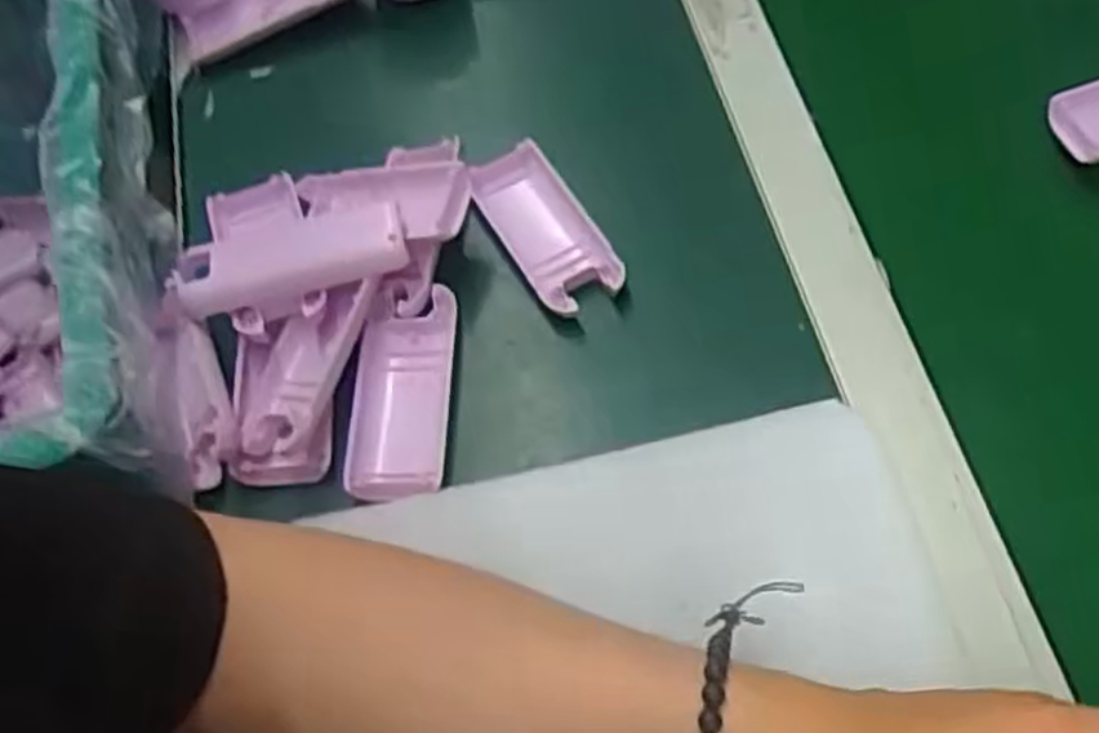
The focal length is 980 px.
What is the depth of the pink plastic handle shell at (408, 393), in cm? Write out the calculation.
Edge pixels: (434, 283), (415, 496)
Real span: about 9.9 cm
Span in pixels = sqrt((434 - 415)^2 + (496 - 283)^2) = 214 px
Distance = focal length * real span / span in pixels = 980 * 9.9 / 214 = 45.3 cm
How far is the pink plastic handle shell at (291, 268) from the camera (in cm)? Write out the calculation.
Edge pixels: (176, 300), (402, 229)
Real span: about 11.1 cm
Span in pixels = sqrt((402 - 176)^2 + (300 - 229)^2) = 237 px
Distance = focal length * real span / span in pixels = 980 * 11.1 / 237 = 45.9 cm
